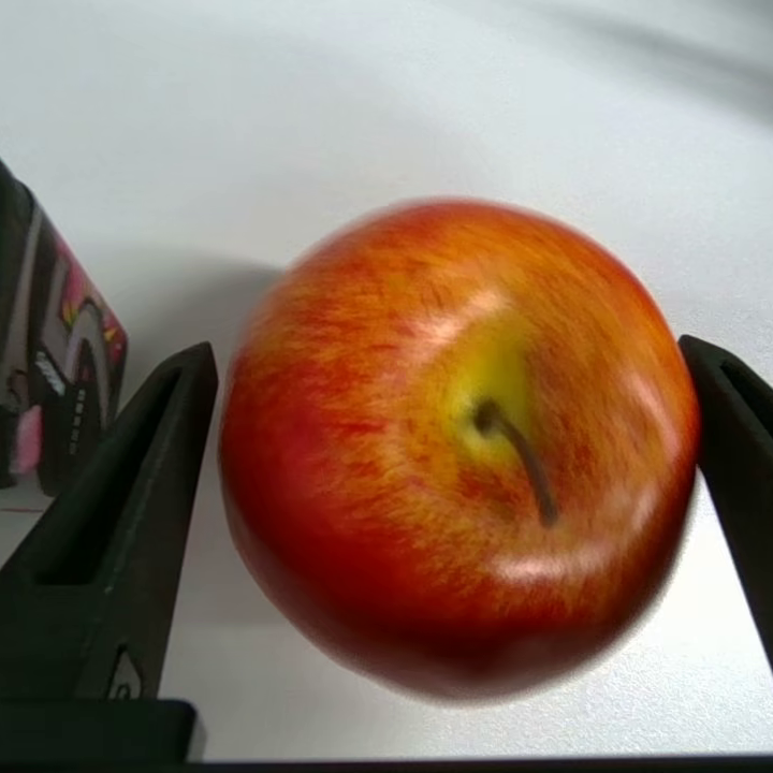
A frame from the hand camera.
the red apple depth ... 9.3 centimetres
the red apple real width ... 6.5 centimetres
